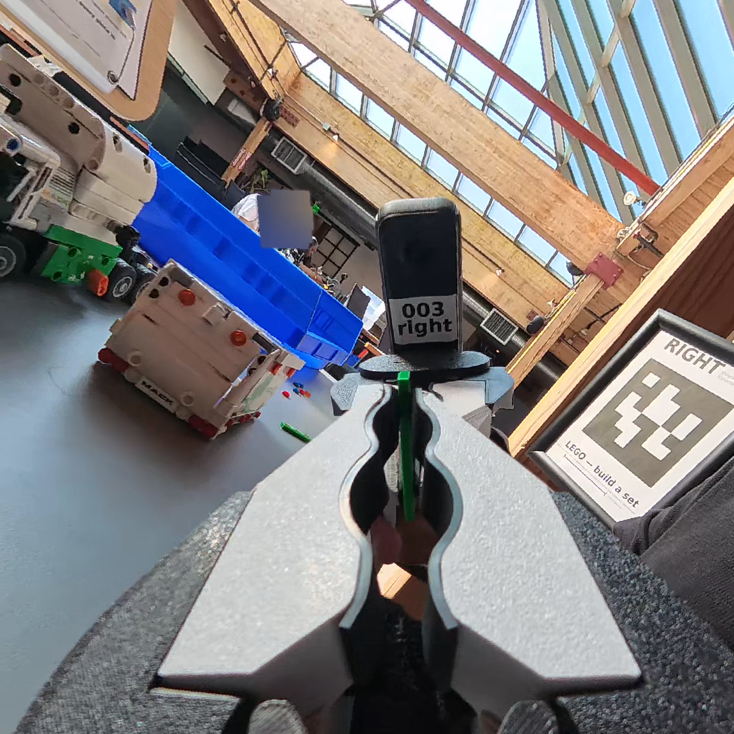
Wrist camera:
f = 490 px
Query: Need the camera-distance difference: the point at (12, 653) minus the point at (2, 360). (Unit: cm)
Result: -11.3 cm
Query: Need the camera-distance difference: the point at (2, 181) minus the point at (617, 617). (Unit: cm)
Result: 16.9 cm
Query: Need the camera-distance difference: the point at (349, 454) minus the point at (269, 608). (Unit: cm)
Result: 3.4 cm
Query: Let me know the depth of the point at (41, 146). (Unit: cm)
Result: 25.0 cm
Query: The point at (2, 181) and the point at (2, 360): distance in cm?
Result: 7.3 cm
